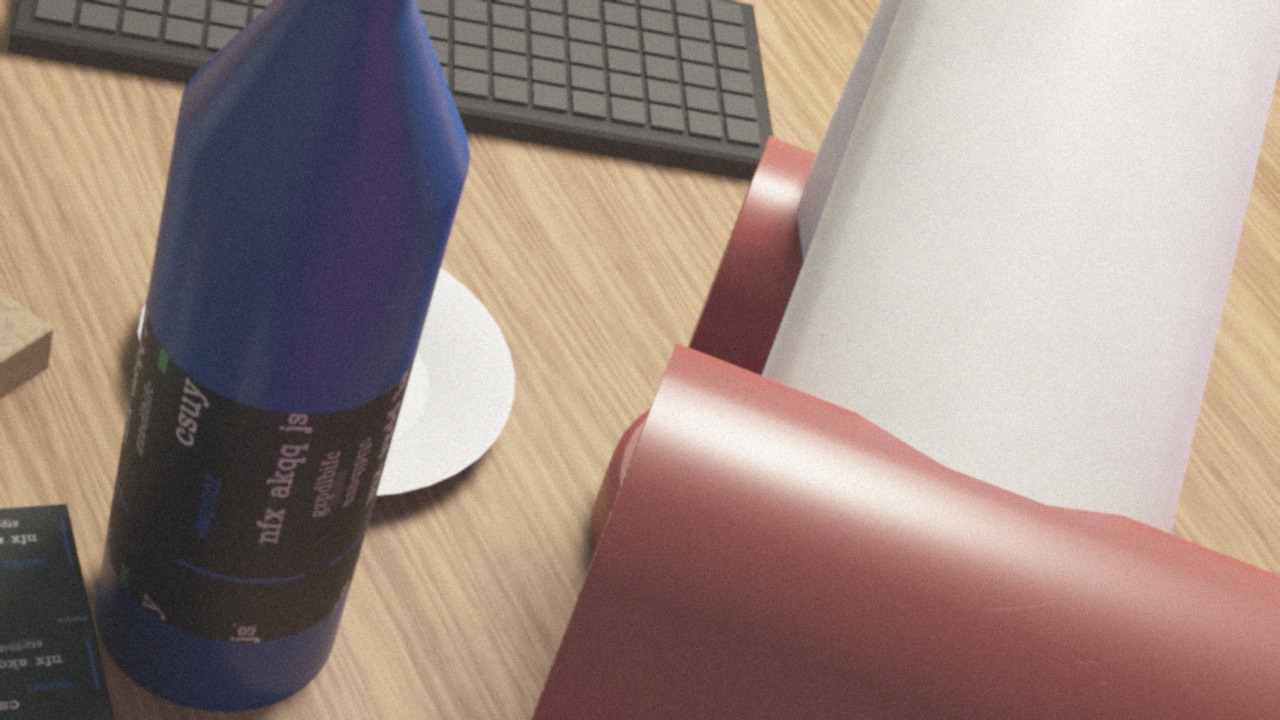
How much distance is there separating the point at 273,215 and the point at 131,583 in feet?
0.618

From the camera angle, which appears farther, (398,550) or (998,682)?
(398,550)

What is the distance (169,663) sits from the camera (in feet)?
2.686

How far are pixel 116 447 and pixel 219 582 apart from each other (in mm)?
143

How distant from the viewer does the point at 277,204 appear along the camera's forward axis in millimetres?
676

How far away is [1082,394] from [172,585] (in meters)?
0.455

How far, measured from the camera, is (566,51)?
1143 mm

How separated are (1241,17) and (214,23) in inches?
27.16

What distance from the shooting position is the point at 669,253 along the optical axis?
1078mm

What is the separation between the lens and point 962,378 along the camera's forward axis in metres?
0.405

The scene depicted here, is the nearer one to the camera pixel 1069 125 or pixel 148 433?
pixel 1069 125

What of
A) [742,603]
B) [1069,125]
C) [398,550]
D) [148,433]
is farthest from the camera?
[398,550]

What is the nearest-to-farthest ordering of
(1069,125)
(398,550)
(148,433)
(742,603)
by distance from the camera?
1. (742,603)
2. (1069,125)
3. (148,433)
4. (398,550)

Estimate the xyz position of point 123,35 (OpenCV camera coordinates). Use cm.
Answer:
(-23.2, -14.6, 106.1)

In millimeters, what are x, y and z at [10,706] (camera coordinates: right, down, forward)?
(-197, 109, 740)

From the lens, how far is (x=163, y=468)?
2.502ft

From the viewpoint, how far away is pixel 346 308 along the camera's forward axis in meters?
0.703

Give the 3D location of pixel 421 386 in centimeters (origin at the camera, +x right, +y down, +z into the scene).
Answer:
(-9.0, 1.1, 97.0)

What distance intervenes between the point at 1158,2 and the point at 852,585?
0.527 ft

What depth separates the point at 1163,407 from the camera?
42.2 cm

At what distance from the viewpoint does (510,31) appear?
3.731 ft

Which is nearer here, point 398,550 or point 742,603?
point 742,603

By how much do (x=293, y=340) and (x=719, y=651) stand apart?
374 millimetres
